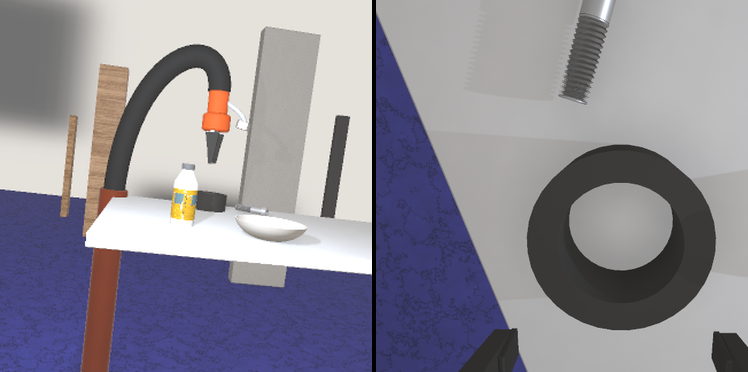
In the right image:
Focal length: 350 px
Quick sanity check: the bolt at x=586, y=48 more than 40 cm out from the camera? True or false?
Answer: false
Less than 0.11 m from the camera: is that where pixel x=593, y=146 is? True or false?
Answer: false
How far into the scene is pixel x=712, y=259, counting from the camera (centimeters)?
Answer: Pixel x=712, y=259 sits about 20.0 cm away.
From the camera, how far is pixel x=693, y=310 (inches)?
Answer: Somewhere near 10.1 in.
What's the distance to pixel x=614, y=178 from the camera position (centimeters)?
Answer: Pixel x=614, y=178 sits about 20.0 cm away.
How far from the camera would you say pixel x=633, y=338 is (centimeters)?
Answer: Its depth is about 27.0 cm.
